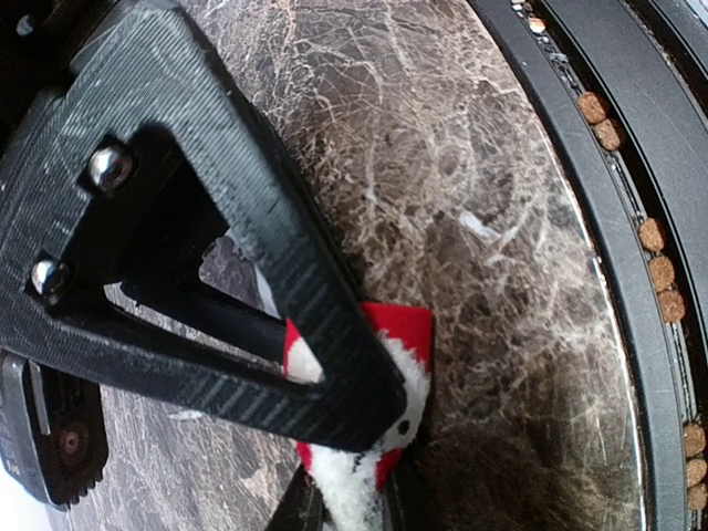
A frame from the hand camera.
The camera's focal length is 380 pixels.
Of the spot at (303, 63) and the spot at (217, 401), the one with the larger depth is the spot at (303, 63).
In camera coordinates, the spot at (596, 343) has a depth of 3 in.
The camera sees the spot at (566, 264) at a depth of 3 in.
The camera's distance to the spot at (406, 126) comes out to 4 in.
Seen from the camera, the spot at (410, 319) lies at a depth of 3 in.
